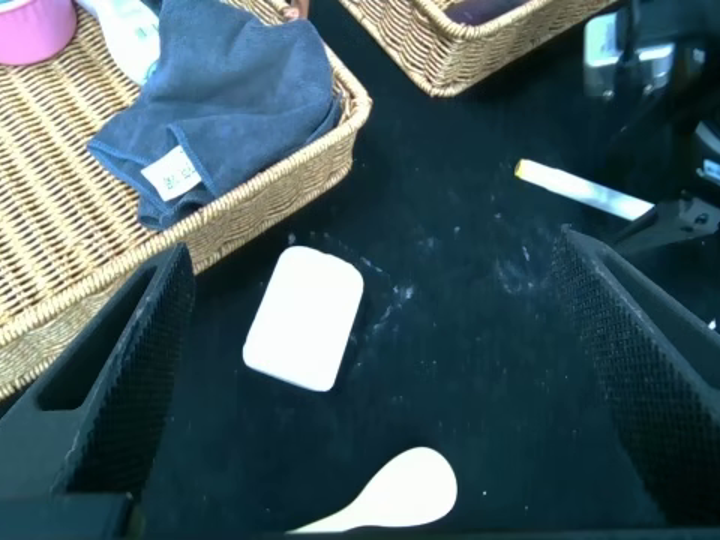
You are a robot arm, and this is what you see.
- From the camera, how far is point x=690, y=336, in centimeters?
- 8.7cm or so.
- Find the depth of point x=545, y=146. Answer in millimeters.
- It's about 421mm away.
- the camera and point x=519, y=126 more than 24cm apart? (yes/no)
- Yes
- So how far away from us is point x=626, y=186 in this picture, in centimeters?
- Roughly 42.0cm from the viewpoint.
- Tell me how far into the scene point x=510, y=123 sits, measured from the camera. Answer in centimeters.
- It's roughly 42.4cm from the lens.
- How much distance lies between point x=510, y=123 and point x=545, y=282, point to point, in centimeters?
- I get 14.6cm.
